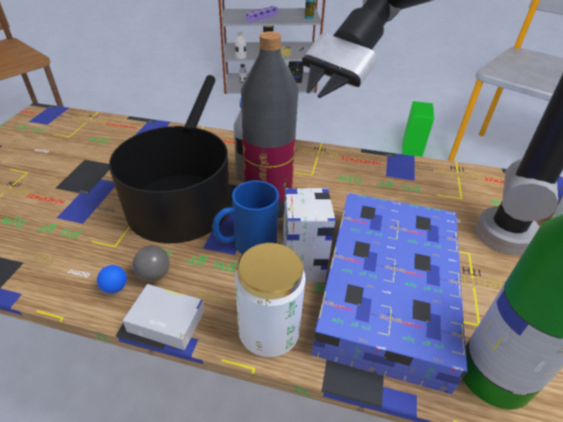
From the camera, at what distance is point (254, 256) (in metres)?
0.493

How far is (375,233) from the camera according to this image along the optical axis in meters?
0.646

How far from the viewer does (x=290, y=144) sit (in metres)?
0.661

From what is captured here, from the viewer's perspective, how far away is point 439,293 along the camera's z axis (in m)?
0.565

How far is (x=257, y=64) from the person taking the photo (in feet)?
1.927

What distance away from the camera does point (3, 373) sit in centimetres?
117.2

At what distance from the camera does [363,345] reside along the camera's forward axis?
50.5 cm

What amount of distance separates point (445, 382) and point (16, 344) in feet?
4.207

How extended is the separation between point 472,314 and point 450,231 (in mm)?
125

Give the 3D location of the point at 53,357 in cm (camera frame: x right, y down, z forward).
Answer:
(-69.8, 44.8, 121.7)

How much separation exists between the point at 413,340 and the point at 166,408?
87.1cm

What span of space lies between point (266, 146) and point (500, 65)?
1.587 meters

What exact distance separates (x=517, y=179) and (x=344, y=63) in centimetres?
32.7

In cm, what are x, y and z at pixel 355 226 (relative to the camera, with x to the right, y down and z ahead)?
(11.6, 2.4, 65.7)

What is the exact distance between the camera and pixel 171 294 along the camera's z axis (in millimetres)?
580

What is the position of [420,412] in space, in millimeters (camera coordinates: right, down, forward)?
(165, 241, 503)

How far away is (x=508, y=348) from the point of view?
0.454m

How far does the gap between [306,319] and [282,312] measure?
0.125 m
